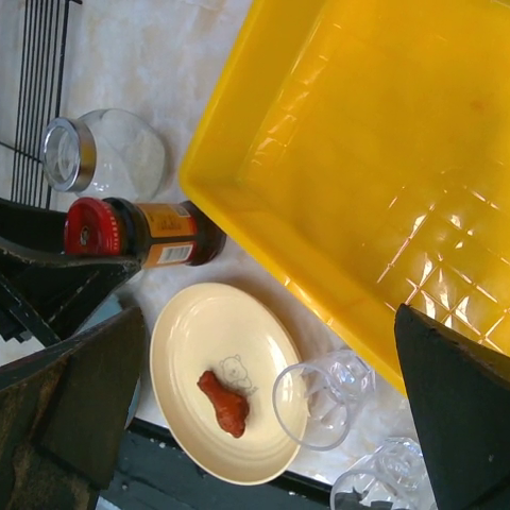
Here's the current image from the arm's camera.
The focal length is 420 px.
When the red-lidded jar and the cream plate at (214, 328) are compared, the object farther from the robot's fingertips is the cream plate.
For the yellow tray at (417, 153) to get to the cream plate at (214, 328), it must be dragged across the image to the left.
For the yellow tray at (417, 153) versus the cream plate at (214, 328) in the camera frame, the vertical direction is up.
